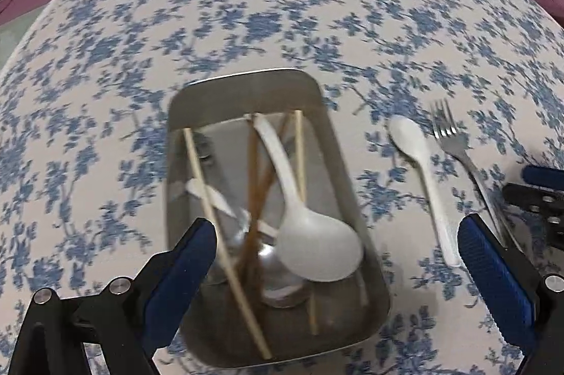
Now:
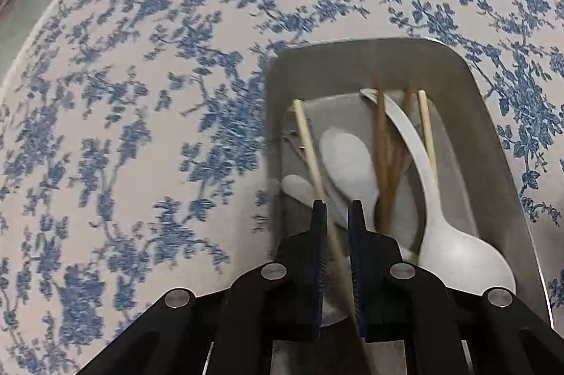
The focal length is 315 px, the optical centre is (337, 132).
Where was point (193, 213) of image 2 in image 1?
[126, 211]
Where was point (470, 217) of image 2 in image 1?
[334, 203]
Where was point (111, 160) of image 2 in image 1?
[69, 177]
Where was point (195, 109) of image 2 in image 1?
[130, 135]
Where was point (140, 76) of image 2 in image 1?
[90, 112]
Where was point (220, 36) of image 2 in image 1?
[149, 78]
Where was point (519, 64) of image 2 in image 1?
[396, 80]
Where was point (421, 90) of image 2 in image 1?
[298, 110]
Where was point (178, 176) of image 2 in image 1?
[117, 184]
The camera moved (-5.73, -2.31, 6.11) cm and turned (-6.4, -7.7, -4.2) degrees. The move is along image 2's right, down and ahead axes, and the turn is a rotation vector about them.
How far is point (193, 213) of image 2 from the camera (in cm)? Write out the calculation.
In image 1: (126, 211)
Lens distortion: too large to triangulate
Depth by eye ~ 18.1 cm
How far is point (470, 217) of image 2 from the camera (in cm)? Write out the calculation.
In image 1: (334, 203)
Lens distortion: too large to triangulate
Depth by eye ~ 18.3 cm
